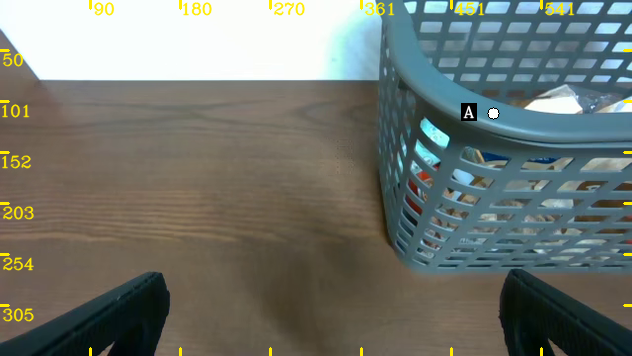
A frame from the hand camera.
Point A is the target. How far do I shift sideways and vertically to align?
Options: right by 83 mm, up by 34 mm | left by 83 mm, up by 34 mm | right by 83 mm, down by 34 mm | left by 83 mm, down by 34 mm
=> right by 83 mm, up by 34 mm
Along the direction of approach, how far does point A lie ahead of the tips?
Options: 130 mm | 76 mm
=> 76 mm
